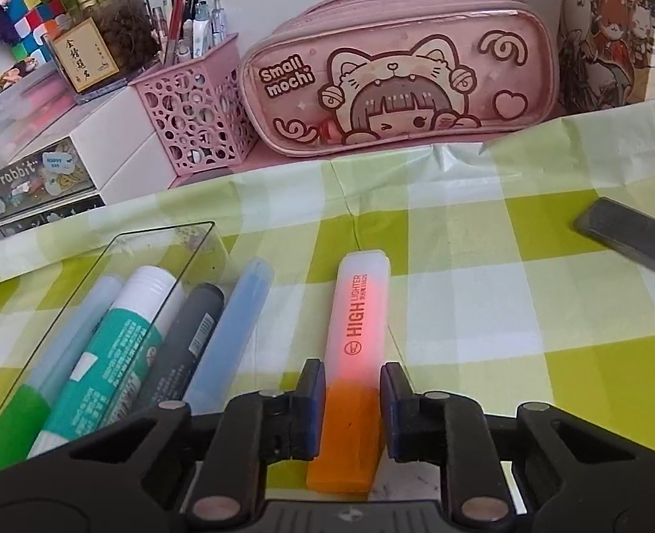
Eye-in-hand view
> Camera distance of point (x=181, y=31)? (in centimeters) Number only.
32
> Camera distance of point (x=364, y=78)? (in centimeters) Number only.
29
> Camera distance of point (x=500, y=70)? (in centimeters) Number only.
27
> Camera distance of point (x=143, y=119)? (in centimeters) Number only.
35
